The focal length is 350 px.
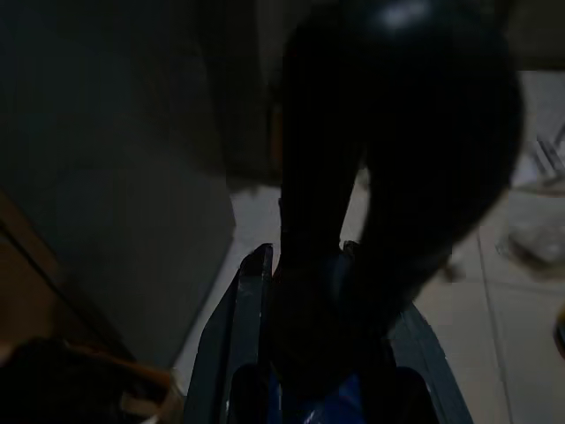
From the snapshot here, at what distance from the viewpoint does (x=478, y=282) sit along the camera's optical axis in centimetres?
97.5

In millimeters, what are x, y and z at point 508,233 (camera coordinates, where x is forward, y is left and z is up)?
(1038, -674, -59)

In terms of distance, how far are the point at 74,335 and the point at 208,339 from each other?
74.5 cm

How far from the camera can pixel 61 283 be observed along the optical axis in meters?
0.516

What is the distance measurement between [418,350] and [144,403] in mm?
776

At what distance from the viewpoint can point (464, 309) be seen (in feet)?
3.017

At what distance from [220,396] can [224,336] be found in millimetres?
12

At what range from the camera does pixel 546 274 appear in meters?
0.989

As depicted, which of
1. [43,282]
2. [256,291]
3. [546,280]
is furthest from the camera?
[546,280]

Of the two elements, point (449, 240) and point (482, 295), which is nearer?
point (449, 240)

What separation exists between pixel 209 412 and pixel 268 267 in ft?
0.127

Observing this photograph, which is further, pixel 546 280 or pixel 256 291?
pixel 546 280

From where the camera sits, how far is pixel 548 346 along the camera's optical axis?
0.855 meters

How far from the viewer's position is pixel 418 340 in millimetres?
71

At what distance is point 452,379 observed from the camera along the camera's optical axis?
67 millimetres

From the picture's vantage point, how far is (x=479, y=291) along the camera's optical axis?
0.956 meters

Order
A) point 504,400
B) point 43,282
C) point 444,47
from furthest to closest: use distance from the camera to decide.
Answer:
point 504,400
point 43,282
point 444,47

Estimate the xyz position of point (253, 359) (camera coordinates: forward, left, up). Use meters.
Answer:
(0.067, 0.005, -0.028)

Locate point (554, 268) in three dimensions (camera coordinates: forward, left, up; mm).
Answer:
(997, -779, -155)

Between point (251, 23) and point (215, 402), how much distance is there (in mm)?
1052

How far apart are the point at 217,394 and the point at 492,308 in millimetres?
1050

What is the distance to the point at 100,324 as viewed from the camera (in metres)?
0.608

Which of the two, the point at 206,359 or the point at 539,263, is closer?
the point at 206,359
